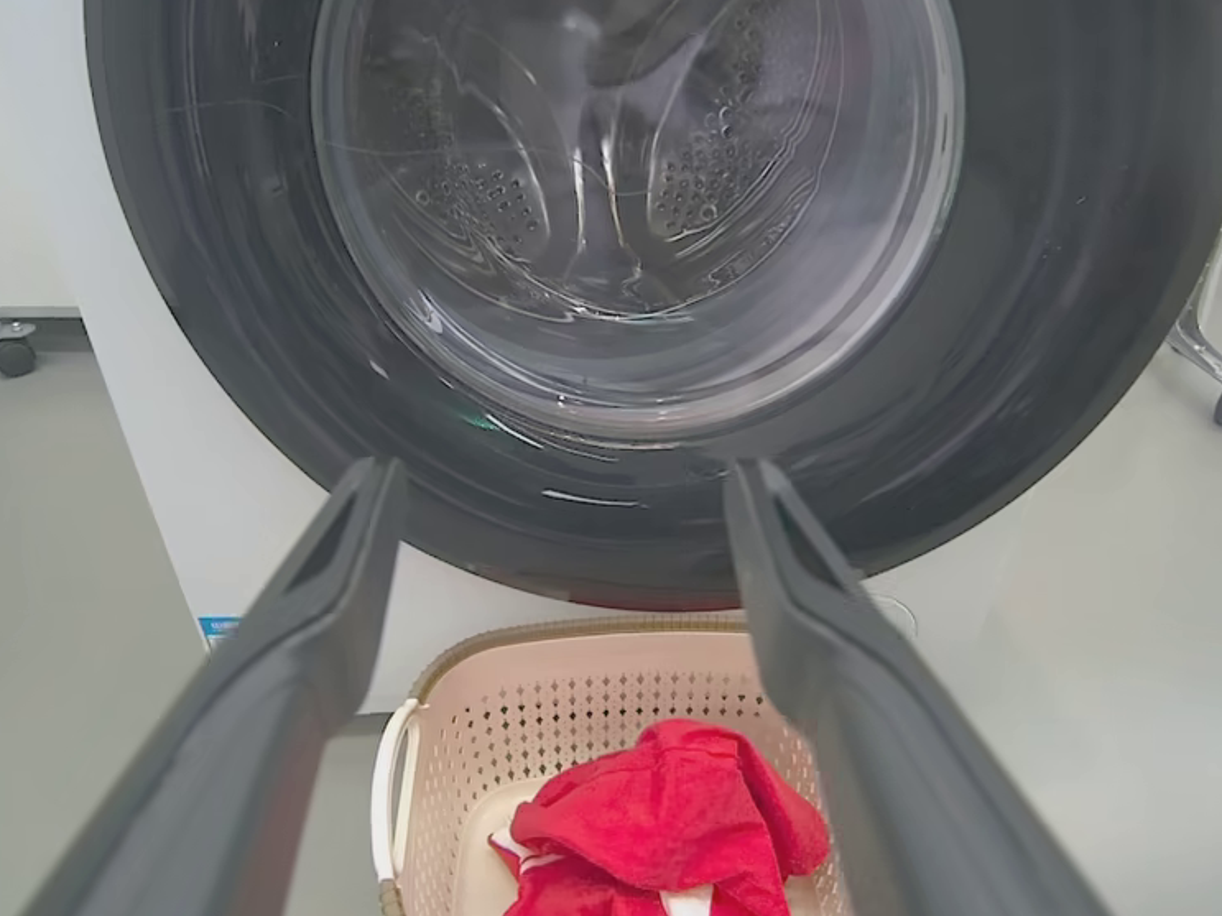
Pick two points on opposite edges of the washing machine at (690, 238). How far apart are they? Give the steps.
True span ≈ 52.6 cm
Endpoints: (56, 238), (1214, 238)
Apparent span = 1214 - 56 = 1158 px
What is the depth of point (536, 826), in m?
0.435
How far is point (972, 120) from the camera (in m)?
0.360
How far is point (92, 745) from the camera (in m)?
0.597
